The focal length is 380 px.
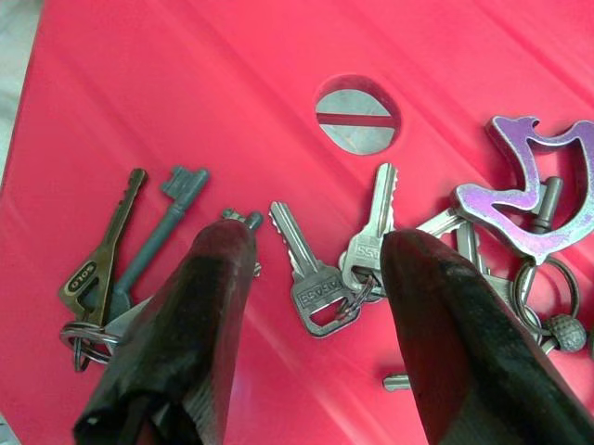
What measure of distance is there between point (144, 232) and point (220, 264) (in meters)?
0.070

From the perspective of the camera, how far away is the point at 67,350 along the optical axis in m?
0.125

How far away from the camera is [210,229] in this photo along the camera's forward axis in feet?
0.326

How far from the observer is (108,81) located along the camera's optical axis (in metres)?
0.141

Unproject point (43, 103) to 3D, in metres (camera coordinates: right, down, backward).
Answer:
(-0.096, -0.045, -0.139)

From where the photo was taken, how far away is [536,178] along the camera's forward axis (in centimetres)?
12.7

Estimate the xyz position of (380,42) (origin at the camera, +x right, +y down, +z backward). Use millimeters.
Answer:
(34, -71, -145)

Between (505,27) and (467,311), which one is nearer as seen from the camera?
(467,311)

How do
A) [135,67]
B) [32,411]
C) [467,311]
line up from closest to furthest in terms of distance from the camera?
[467,311] → [32,411] → [135,67]

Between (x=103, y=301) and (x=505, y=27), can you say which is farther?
(x=505, y=27)

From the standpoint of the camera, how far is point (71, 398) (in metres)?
0.123

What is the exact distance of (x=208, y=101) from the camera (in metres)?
0.140

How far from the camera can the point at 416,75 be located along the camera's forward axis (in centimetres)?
14.2

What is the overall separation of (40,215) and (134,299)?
46 millimetres

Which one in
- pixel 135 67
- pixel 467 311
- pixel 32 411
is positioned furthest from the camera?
pixel 135 67

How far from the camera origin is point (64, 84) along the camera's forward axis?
14.1 centimetres

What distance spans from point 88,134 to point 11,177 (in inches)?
1.22

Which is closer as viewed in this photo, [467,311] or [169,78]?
[467,311]

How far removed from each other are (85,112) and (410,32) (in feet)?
0.425

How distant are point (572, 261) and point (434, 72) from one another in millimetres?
84

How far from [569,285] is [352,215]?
7.7 centimetres

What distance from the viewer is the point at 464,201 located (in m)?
0.125

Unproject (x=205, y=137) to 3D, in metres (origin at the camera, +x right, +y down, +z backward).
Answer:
(-0.034, -0.032, -0.138)
